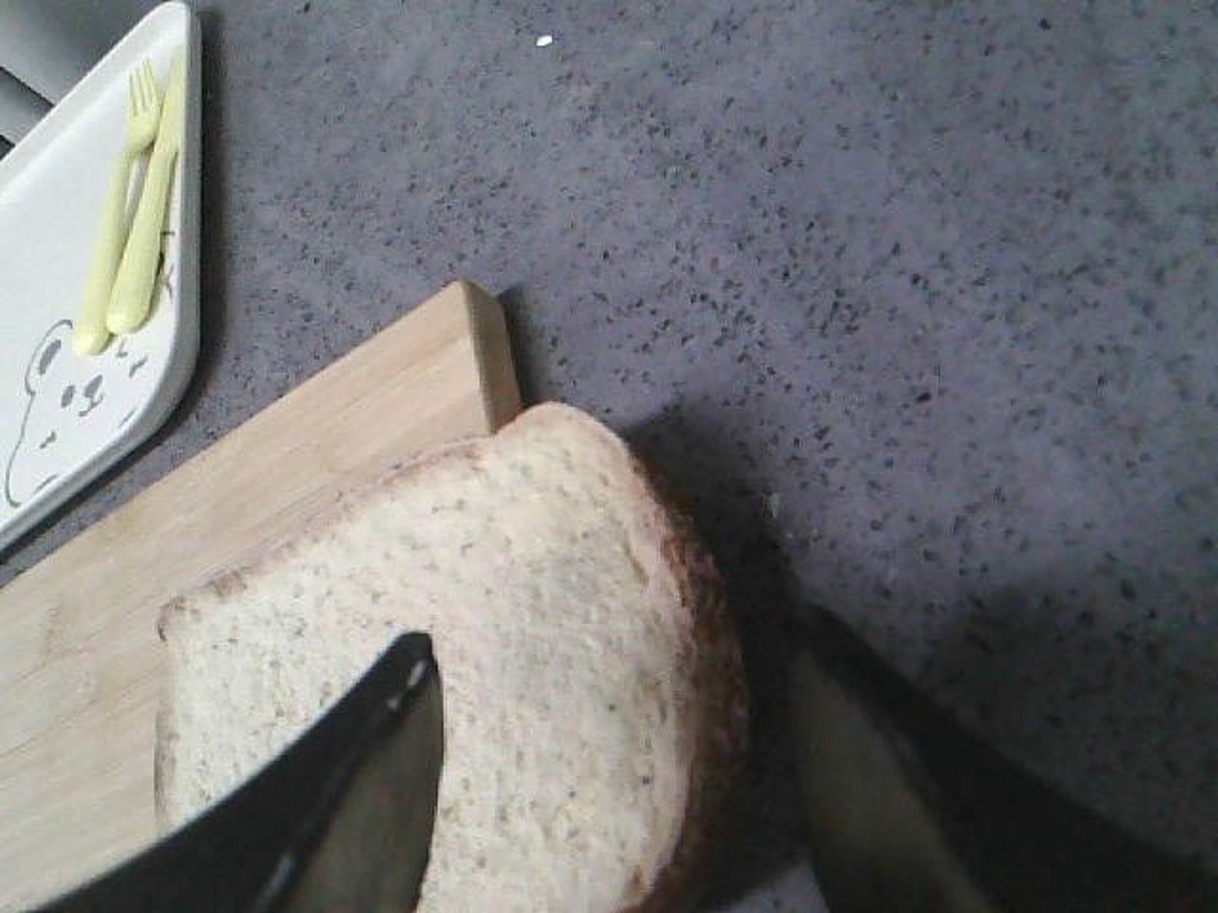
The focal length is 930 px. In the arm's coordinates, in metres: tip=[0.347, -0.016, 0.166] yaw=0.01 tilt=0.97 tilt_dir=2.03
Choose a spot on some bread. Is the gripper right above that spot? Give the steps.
Bread: at (516, 645)
Where the gripper would land: (833, 756)
Gap right in the picture ≈ -0.044 m
Gap up in the picture ≈ 0.019 m
Picture right, in the arm's axes = (cos(yaw), sin(yaw)) = (cos(0.01), sin(0.01)) = (1.000, 0.010)
Picture up, in the arm's axes = (-sin(yaw), cos(yaw)) = (-0.010, 1.000)
Move = gap right * picture right + gap up * picture up = -0.044 * (1.000, 0.010) + 0.019 * (-0.010, 1.000) = (-0.044, 0.019) m
Target = tip + move = (0.347, -0.016) + (-0.044, 0.019) = (0.303, 0.003) m
Distance to move = sqrt((-0.044)^2 + 0.019^2) = 0.048 m
Lined up (within 0.02 m)? 0.048 >= 0.02, so no
